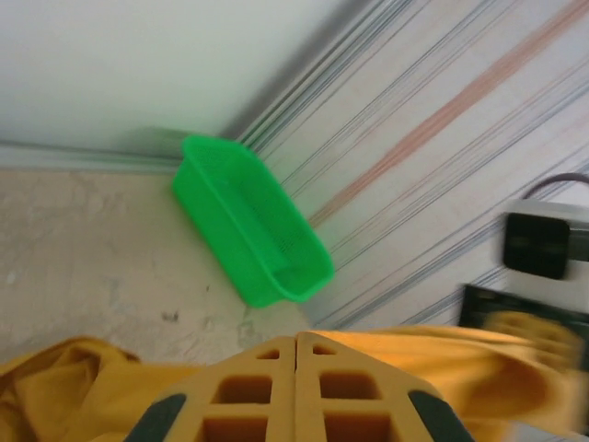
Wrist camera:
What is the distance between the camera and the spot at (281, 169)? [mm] About 851 millimeters
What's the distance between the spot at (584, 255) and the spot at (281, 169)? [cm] About 68.7 centimeters
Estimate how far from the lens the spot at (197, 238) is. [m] About 0.665 meters
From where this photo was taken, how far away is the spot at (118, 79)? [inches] About 22.7 inches
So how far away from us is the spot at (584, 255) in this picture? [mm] About 206 millimeters
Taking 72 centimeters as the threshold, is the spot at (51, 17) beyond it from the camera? No
